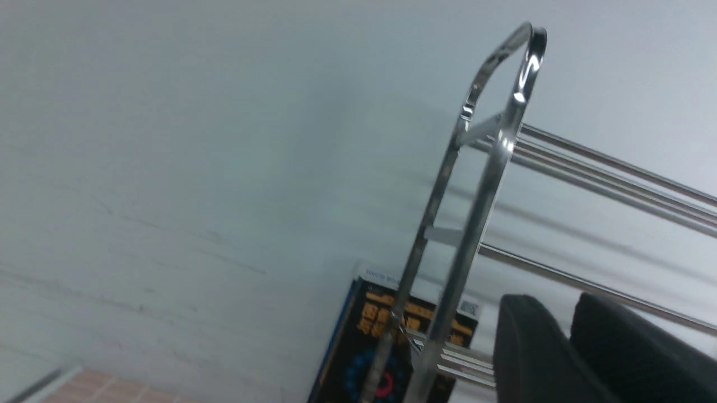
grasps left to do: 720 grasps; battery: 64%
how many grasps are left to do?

720 grasps

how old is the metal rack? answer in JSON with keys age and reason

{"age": null, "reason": "can't tell the rack's age from a photo"}

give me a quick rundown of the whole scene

A shiny metal tube rack with a curved end and horizontal bars stands in front of a pale, scuffed wall. Behind its lower part is a dark printed item with orange-yellow characters, and a brownish-pink surface shows at the bottom left. Dark, blurry gripper-like shapes cover the bottom right corner.

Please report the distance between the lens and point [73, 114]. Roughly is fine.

About 84cm.

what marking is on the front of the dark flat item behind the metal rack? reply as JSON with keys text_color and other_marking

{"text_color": "orange-yellow", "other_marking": "round ring-shaped graphic in blue and red"}

